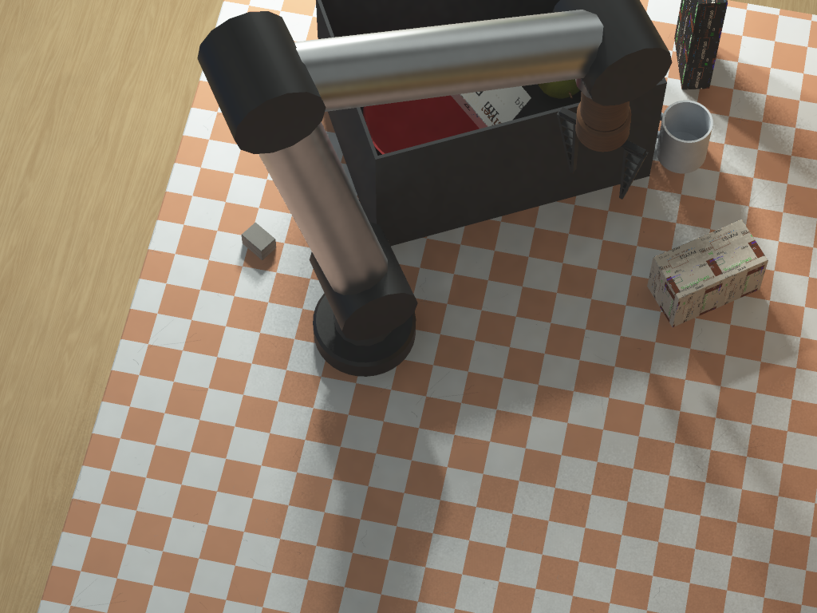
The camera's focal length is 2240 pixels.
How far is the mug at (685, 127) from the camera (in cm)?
297.6
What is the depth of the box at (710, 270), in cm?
283.4
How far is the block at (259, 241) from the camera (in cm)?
285.1
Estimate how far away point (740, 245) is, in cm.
283.8
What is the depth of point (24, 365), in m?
3.633
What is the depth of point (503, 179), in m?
2.866
